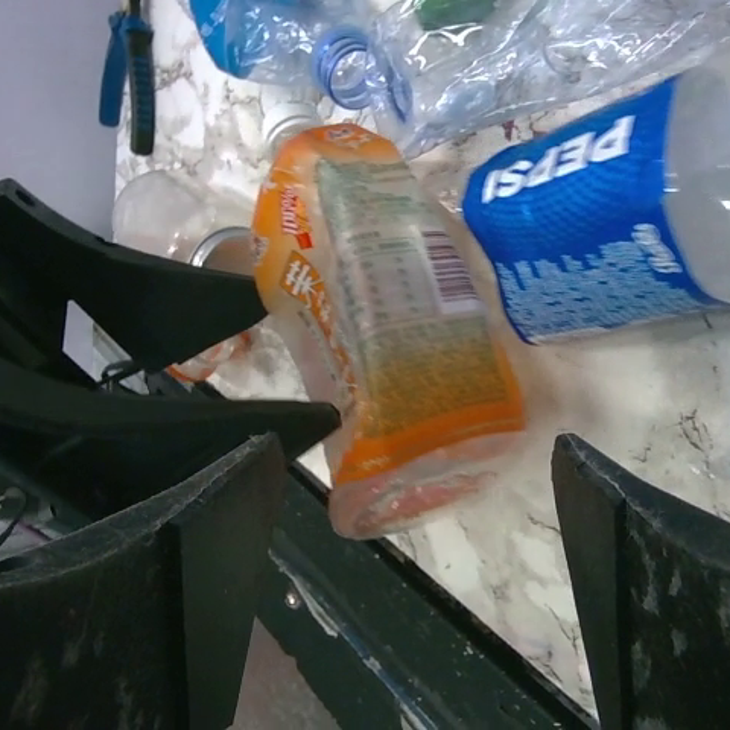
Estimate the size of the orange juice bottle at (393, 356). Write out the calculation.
Real size ≈ 14.6 cm
Opposite edges: (322, 127), (441, 507)
Apparent size = √((441 - 322)² + (507 - 127)²) = 398 px
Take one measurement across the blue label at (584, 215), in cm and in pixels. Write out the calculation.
Real size ≈ 5.9 cm
Opposite edges: (565, 127), (609, 328)
Apparent size = √((609 - 565)² + (328 - 127)²) = 206 px
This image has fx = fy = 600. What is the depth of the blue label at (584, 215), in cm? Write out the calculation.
Distance = focal length × real size / apparent size = 600 × 5.9 / 206 = 17.2 cm
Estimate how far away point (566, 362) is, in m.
0.226
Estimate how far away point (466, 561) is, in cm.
27.3
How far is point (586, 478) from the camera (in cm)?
11.4
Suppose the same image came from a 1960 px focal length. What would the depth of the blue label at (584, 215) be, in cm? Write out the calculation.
Distance = focal length × real size / apparent size = 1960 × 5.9 / 206 = 56.1 cm
